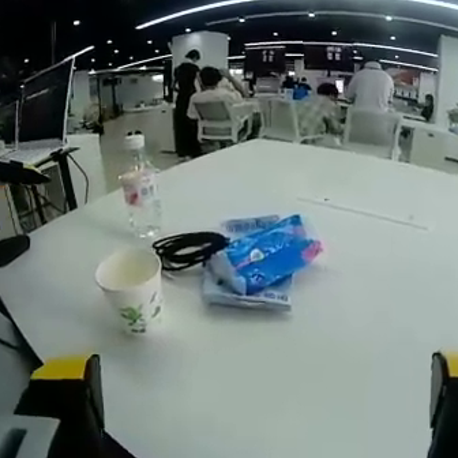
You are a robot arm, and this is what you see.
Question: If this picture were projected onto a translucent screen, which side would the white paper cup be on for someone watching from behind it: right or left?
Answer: right

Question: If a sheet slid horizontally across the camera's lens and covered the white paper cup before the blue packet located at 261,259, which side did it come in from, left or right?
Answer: left

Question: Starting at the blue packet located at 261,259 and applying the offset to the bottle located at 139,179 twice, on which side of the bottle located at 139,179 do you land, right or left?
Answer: left

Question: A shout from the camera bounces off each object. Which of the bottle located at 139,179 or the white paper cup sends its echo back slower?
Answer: the bottle

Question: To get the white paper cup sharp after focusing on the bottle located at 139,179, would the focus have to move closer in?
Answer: yes

